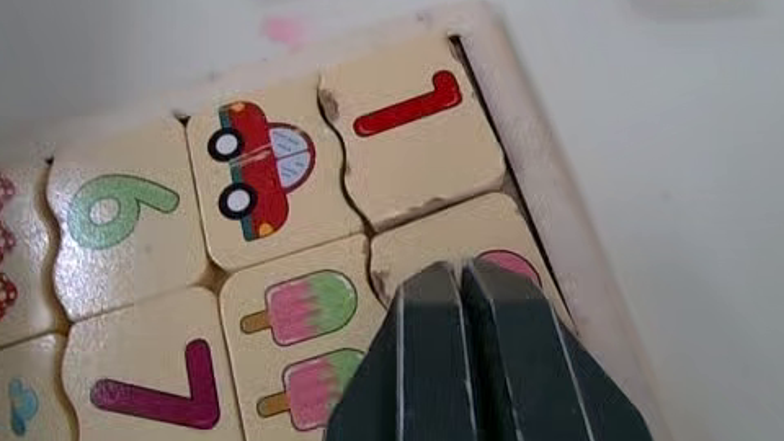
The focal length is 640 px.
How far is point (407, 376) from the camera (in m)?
0.069
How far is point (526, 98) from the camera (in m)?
0.118
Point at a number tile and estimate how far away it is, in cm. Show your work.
Pixel: (121, 193)
Endpoints: (60, 229), (197, 204)
Span in the image = sqrt((197 - 60)^2 + (229 - 204)^2) = 139 px
Actual span: about 2.7 cm
Depth = focal length * actual span / span in the image = 640 * 2.7 / 139 = 12.4 cm
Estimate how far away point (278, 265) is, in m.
0.111
